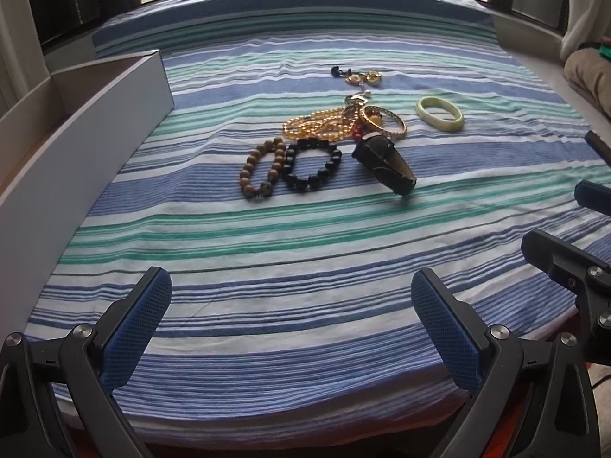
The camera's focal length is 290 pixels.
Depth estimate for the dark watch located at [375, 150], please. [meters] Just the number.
0.289
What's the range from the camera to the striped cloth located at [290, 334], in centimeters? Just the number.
19.6
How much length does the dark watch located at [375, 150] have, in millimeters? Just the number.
73
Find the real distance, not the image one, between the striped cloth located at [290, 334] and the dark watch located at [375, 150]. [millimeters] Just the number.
196
